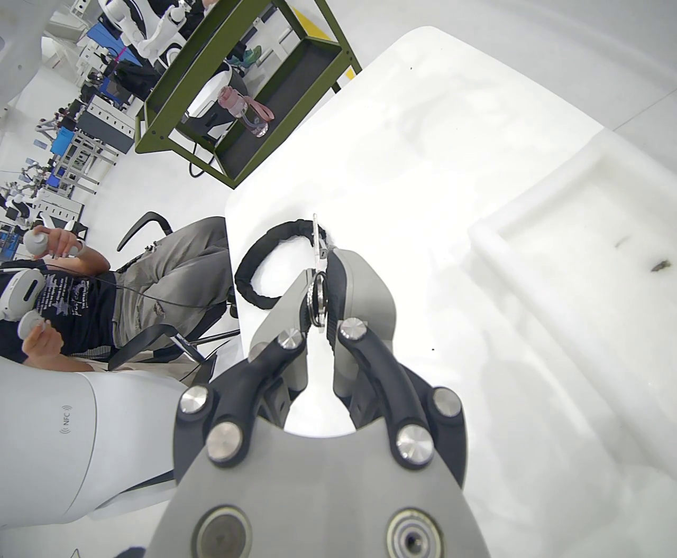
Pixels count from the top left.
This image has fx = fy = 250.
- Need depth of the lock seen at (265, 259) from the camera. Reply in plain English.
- The camera sees the lock seen at (265, 259) at a depth of 19.9 inches.
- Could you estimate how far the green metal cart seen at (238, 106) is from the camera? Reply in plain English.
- The distance between the lens and the green metal cart seen at (238, 106) is 36.5 inches.
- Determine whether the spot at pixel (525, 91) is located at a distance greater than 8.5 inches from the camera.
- yes
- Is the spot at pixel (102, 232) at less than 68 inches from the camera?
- no
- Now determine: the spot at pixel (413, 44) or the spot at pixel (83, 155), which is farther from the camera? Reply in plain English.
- Of the spot at pixel (413, 44) and the spot at pixel (83, 155), the one sitting further away is the spot at pixel (83, 155).
